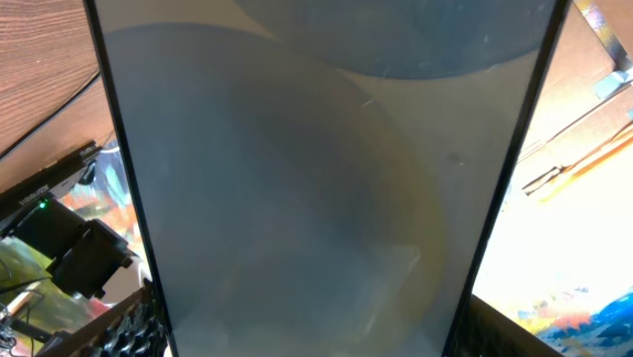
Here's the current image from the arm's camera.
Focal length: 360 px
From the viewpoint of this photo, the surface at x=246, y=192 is 2.8 in away.
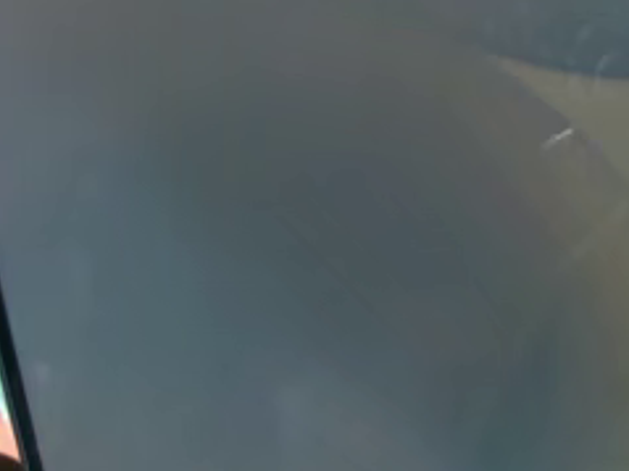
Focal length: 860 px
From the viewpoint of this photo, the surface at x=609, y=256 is 2.6 in away.
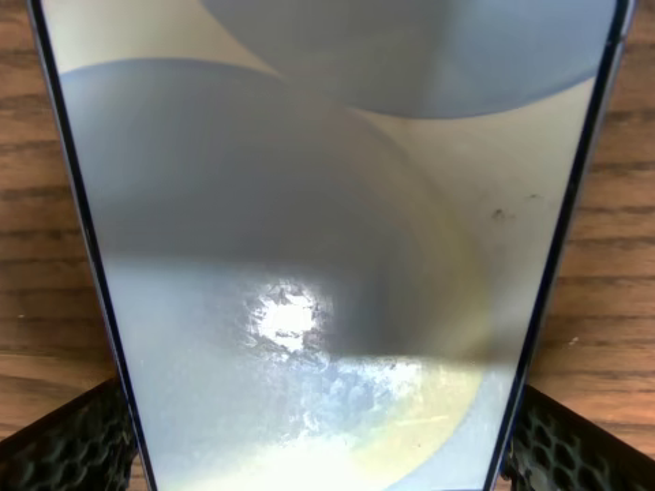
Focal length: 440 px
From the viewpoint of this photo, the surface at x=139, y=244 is 2.8 in away.
